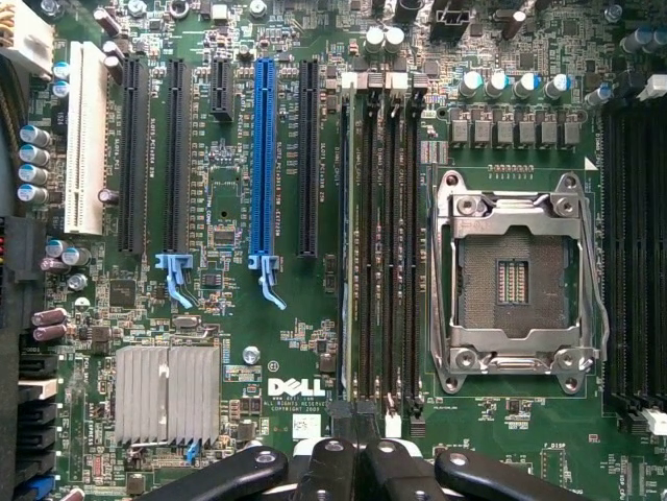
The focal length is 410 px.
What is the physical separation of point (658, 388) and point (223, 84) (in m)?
0.244

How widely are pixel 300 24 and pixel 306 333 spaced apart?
148 mm

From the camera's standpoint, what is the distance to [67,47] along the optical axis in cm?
19.7

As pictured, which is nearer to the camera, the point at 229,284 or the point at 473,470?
the point at 473,470

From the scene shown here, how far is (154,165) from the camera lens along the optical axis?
0.195m

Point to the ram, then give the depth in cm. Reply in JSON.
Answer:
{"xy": [348, 271], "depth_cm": 19.0}

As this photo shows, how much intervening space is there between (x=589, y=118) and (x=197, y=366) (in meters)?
0.219

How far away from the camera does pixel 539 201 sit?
191 mm

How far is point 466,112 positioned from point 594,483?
18.5cm

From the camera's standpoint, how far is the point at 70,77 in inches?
7.16

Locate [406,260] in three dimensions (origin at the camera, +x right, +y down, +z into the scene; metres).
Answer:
(0.035, 0.002, 0.192)

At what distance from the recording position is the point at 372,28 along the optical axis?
0.188m

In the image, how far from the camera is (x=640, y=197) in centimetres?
19.2

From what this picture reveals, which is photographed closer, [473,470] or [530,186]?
[473,470]

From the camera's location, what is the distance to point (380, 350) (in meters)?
0.190

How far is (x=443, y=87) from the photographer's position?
0.644 feet

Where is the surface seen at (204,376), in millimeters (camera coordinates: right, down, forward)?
(-58, 55, 187)

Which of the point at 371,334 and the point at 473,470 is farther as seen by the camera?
the point at 371,334
